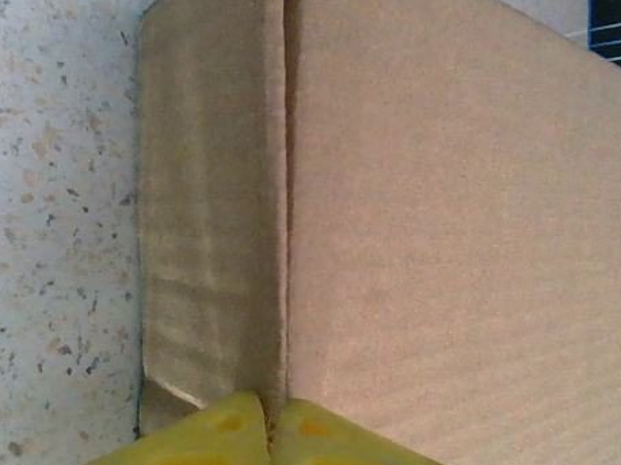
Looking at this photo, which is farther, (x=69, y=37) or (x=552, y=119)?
(x=552, y=119)

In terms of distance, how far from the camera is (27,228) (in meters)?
0.10

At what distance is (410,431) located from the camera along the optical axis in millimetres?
118

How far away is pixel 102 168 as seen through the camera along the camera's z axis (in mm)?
115

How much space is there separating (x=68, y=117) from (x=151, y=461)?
0.07 metres

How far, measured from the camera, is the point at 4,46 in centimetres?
9.7

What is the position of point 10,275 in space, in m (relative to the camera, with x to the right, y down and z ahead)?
(-0.059, 0.009, 0.099)

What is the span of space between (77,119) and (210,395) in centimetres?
6.5

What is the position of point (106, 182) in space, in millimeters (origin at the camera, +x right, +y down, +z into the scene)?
(-46, -11, 116)

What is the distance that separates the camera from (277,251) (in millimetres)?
87

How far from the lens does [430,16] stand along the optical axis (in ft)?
0.38

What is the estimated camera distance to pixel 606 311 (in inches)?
7.52

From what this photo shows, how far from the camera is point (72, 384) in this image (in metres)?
0.11

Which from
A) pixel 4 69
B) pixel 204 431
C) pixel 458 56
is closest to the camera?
pixel 204 431

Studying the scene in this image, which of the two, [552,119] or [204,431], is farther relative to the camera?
[552,119]

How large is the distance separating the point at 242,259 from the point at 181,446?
1.30 inches

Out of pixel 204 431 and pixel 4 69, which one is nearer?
pixel 204 431

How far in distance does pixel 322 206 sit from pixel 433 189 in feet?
0.11

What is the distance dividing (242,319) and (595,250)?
138 millimetres

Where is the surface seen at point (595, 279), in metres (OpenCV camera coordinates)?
(0.094, 0.016, 0.183)

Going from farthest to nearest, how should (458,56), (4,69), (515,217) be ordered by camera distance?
(515,217) → (458,56) → (4,69)

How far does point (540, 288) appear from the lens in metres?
0.16
